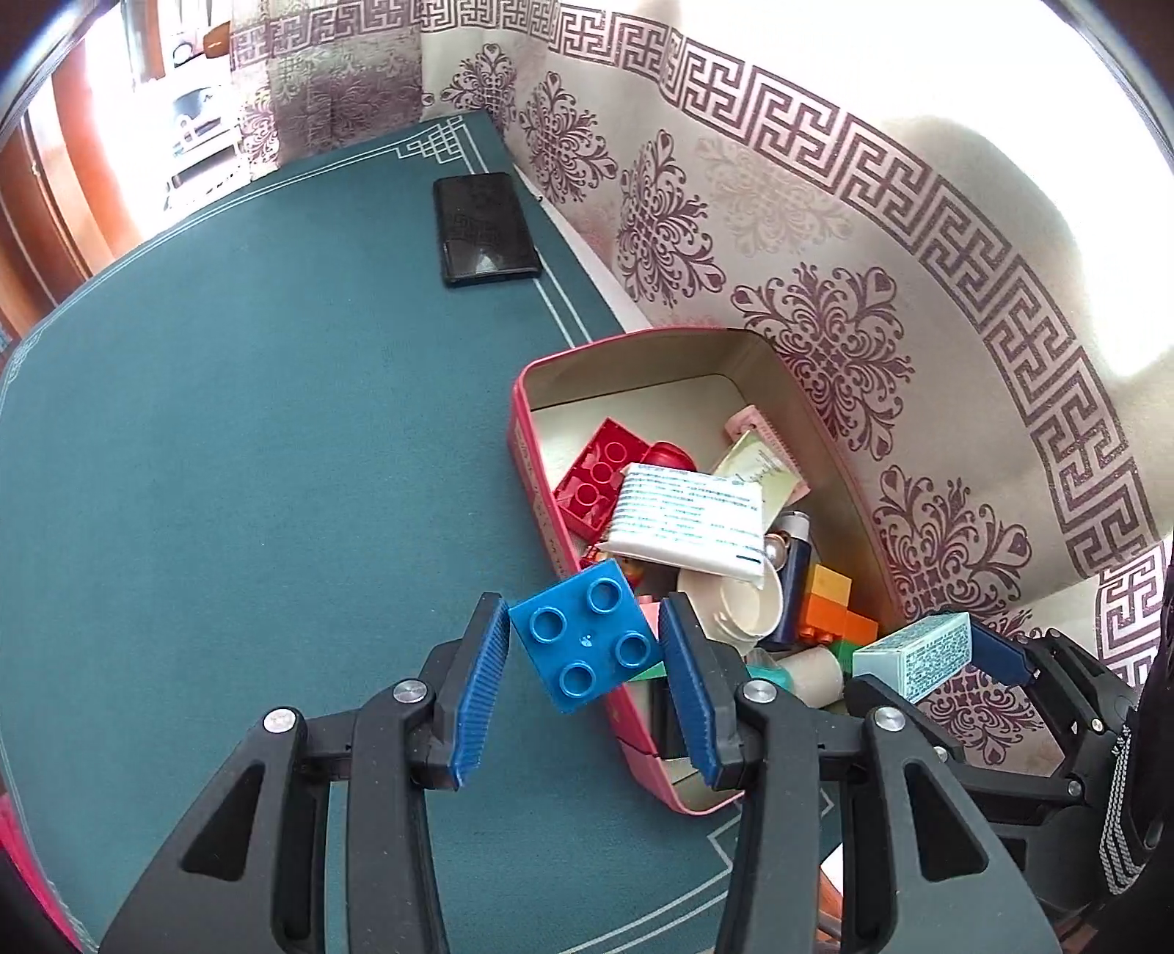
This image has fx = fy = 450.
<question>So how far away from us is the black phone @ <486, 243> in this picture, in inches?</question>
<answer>about 12.8 in</answer>
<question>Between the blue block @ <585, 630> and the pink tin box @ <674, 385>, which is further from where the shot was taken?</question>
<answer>the pink tin box</answer>
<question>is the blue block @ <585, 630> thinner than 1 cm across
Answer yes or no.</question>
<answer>no</answer>
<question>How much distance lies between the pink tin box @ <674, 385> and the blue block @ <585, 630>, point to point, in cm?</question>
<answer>about 23.3 cm</answer>
